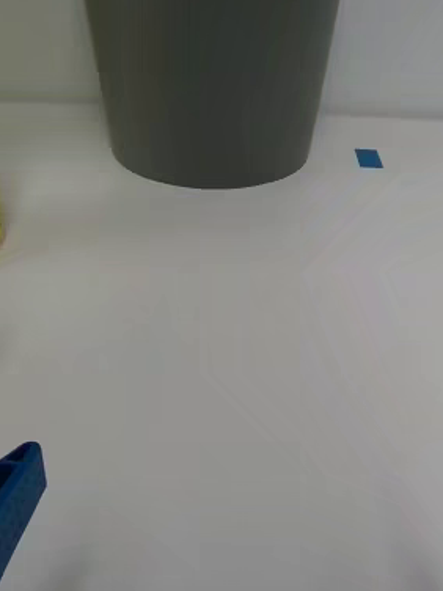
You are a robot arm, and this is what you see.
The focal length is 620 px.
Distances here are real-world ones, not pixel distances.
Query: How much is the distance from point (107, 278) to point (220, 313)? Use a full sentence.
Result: Measured point to point, point (107, 278) and point (220, 313) are 6.8 centimetres apart.
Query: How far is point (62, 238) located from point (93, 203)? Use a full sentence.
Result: The Euclidean distance from point (62, 238) to point (93, 203) measures 4.8 centimetres.
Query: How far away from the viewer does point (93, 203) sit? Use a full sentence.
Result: The distance between the camera and point (93, 203) comes out to 41.4 centimetres.
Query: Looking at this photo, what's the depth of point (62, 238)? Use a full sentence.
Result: Looking through the camera, point (62, 238) is about 37.6 centimetres away.
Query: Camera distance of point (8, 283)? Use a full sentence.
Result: The z-distance from the camera to point (8, 283) is 33.6 centimetres.
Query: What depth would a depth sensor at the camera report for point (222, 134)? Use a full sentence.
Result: Judging by eye, point (222, 134) is 41.2 centimetres from the camera.
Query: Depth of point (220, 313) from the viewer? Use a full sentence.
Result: Along the camera's viewing axis, point (220, 313) is 31.8 centimetres out.
